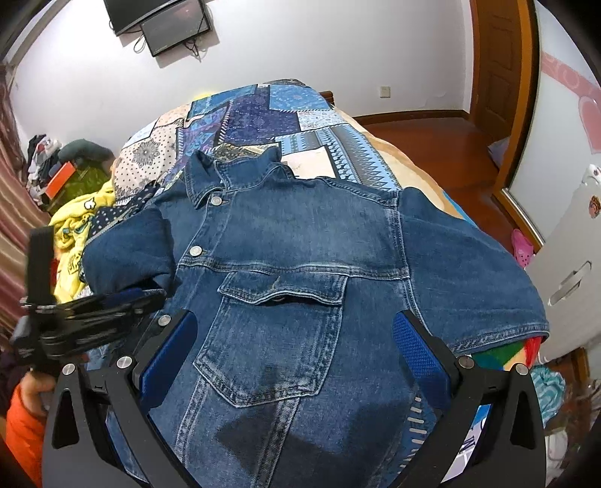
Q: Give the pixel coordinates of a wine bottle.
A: I can't see the wine bottle here.
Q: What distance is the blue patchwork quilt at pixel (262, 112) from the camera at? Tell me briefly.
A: Maybe 0.58 m.
